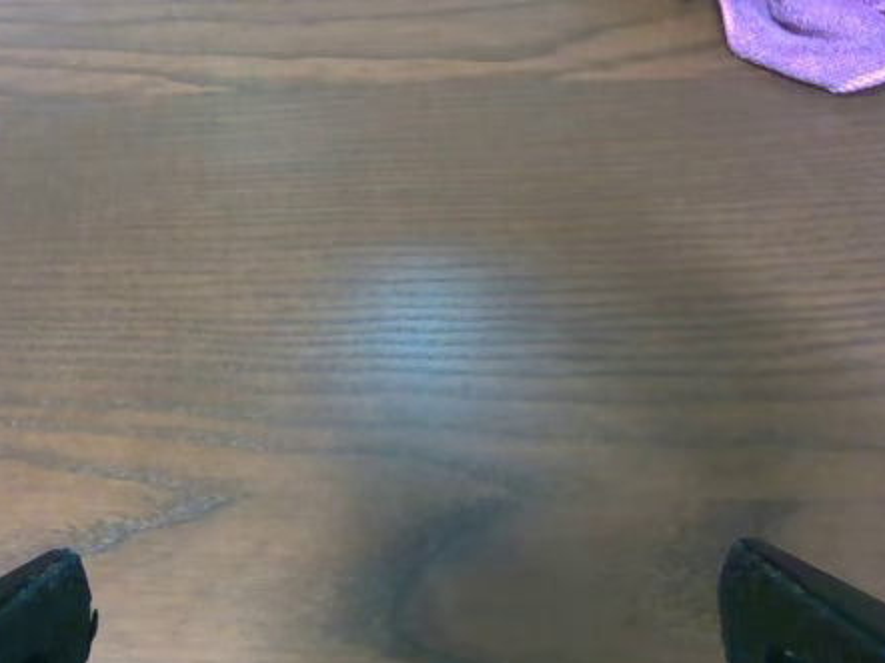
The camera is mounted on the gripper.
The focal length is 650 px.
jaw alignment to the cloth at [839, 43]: Right 17.3 cm / up 7.9 cm
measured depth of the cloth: 25.0 cm
